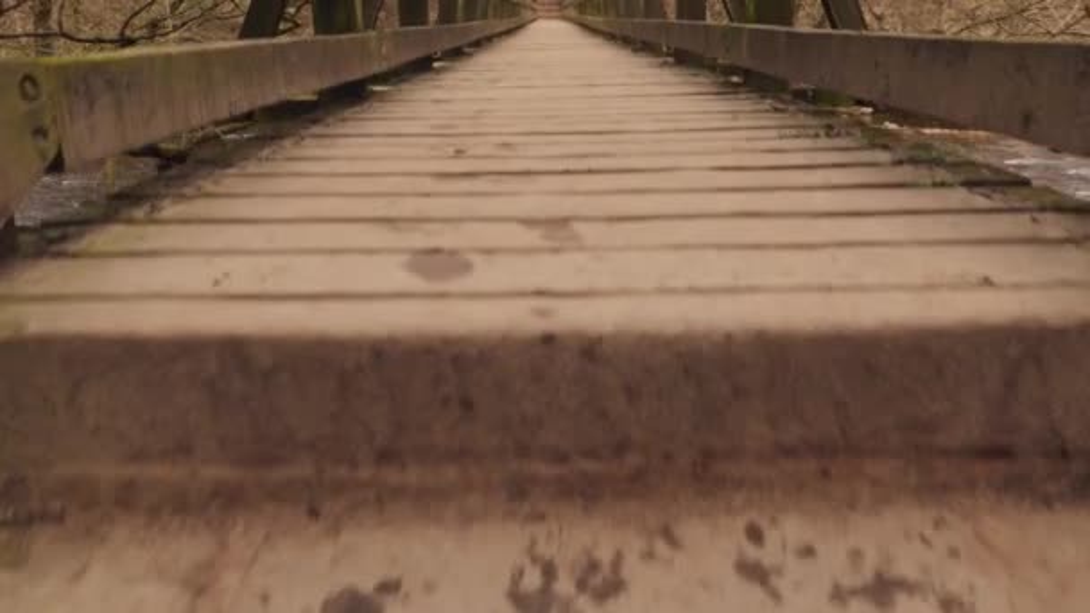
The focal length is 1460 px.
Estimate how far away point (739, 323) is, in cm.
174.9
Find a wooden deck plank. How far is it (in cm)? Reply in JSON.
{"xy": [574, 203], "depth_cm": 233.9}
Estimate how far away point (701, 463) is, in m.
1.751
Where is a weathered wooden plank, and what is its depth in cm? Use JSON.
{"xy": [583, 235], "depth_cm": 212.7}
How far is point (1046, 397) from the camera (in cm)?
172.7
